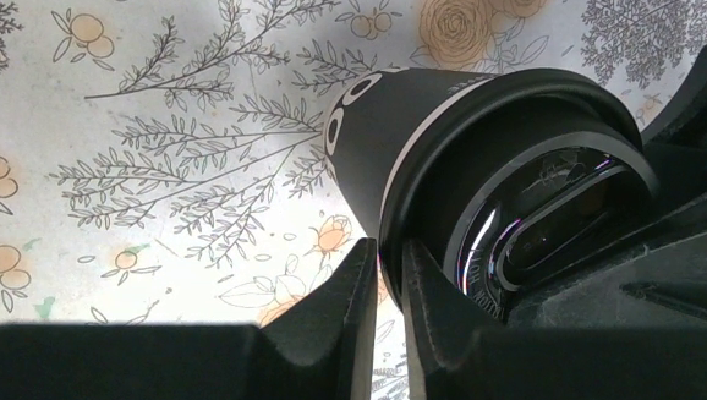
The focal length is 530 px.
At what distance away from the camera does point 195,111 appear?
0.219 meters

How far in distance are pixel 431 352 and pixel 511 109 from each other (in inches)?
3.36

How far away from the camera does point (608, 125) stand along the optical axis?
5.73 inches

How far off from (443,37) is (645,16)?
5.17 inches

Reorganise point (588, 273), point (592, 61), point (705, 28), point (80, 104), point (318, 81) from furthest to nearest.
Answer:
point (705, 28) → point (592, 61) → point (318, 81) → point (80, 104) → point (588, 273)

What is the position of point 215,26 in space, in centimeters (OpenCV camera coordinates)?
(-5.4, -6.9, 20.9)

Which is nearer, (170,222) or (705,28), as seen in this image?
(170,222)

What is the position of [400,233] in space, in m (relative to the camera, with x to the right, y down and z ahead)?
(0.013, 0.009, 0.143)

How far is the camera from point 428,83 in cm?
16.3

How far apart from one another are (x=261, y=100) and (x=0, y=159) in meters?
0.097

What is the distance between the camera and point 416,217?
142mm

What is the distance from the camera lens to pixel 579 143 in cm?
12.9

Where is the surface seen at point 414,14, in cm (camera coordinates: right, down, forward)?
(2.8, -8.5, 23.4)

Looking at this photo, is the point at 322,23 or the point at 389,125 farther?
the point at 322,23

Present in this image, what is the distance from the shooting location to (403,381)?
31.6 cm

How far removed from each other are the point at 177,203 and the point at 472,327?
0.175 meters

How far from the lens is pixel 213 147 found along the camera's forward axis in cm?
22.7

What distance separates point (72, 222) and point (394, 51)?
5.98 inches

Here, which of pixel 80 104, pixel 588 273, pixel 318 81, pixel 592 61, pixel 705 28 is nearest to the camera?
pixel 588 273

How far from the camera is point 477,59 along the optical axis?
0.253 meters

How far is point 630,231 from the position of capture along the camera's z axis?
0.465 ft

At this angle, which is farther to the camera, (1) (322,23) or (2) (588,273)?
(1) (322,23)

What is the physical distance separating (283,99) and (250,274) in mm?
84
